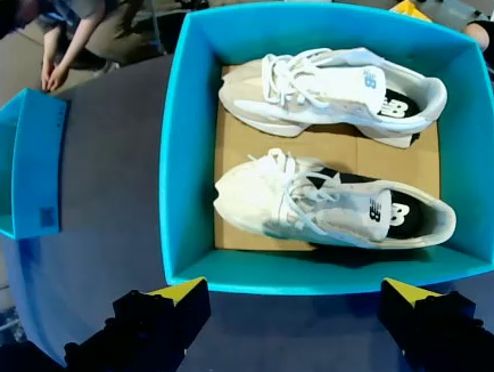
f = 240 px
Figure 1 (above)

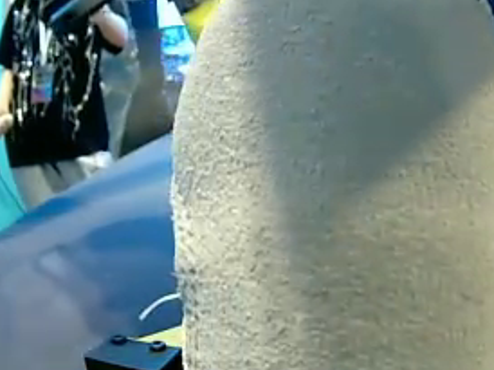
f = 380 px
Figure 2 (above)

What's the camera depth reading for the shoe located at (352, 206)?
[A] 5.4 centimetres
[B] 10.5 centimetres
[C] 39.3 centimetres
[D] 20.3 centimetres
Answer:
[A]
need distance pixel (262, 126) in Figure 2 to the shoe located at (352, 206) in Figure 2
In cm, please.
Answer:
1.9 centimetres
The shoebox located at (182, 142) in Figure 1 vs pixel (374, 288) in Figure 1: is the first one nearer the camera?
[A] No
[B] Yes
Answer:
[A]
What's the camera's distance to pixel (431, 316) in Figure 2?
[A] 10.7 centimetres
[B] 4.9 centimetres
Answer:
[B]
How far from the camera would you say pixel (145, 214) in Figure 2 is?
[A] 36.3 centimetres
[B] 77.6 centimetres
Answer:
[A]
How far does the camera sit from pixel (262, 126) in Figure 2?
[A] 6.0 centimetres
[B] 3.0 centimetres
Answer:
[A]
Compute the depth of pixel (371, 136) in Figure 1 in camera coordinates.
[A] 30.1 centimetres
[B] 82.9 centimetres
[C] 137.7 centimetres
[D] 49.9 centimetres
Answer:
[A]
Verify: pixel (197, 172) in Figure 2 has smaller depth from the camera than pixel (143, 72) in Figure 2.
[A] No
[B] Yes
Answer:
[B]
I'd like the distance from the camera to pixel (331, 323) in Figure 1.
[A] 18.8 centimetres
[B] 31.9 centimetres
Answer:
[B]
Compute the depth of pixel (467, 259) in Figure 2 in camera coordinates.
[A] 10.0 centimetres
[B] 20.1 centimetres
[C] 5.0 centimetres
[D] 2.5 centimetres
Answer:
[C]
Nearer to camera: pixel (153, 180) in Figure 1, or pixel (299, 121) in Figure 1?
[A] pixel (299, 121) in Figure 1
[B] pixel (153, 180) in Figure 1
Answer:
[A]
